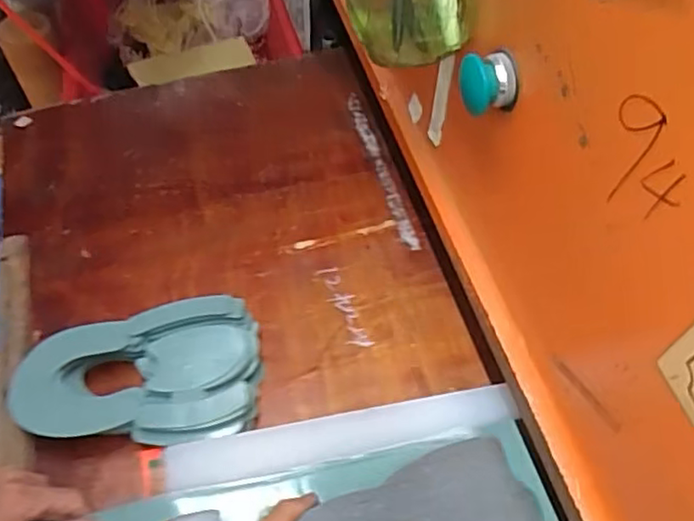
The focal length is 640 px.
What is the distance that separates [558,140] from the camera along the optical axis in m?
0.384

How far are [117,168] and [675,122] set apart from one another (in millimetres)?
605

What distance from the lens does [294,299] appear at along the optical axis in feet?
2.129

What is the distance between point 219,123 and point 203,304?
29.3 cm

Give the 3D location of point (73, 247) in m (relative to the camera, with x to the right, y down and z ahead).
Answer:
(-0.294, -0.014, 0.667)

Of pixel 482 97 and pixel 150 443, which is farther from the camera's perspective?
pixel 150 443

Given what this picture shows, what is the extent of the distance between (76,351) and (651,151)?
1.560 feet

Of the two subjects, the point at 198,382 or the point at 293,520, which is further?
the point at 198,382

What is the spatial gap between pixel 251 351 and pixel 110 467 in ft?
0.521

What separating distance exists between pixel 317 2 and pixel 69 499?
708mm

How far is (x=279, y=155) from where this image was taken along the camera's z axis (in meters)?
0.753

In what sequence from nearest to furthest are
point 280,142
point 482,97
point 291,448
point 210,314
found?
point 482,97
point 291,448
point 210,314
point 280,142

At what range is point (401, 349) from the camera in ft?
2.030

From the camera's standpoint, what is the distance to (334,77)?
2.703ft

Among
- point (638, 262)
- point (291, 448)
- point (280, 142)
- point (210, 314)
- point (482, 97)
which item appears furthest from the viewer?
point (280, 142)

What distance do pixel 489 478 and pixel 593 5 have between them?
330 millimetres

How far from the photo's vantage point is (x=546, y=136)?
15.74 inches

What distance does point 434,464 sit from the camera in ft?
1.591

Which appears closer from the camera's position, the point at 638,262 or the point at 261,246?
the point at 638,262

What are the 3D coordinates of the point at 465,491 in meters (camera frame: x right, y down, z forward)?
(0.087, 0.171, 0.477)

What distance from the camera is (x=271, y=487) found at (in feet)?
1.644

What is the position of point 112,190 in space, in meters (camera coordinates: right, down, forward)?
(-0.269, -0.080, 0.713)

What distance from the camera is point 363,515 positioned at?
46.9cm
